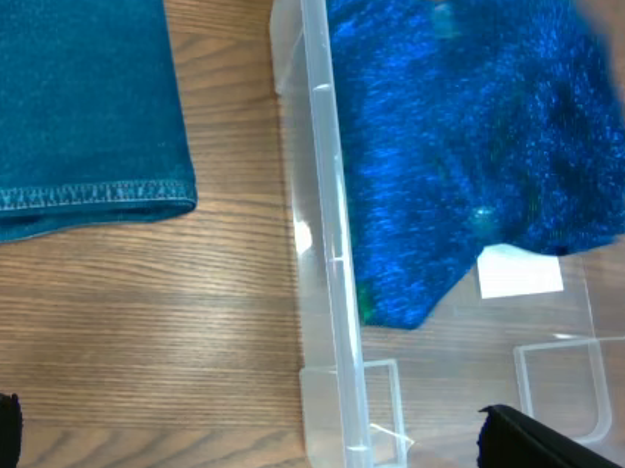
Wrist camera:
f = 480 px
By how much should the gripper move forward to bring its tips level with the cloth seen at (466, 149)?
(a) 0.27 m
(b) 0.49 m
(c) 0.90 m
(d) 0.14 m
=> a
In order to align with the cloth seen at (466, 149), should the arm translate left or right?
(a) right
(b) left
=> a
